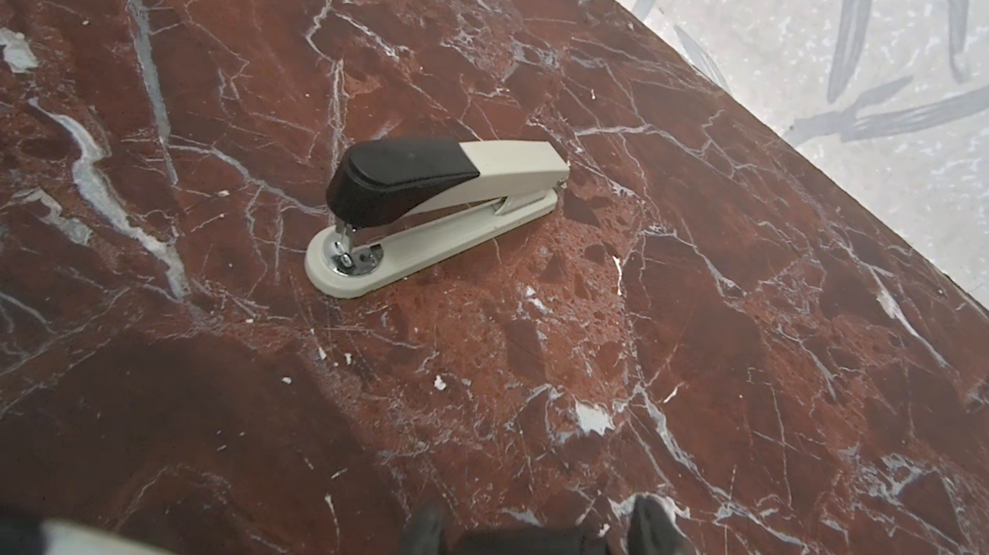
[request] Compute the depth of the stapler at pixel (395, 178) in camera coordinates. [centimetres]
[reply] It's about 21.7 cm away.
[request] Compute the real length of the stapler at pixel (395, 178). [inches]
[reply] About 5.1 in, I think.
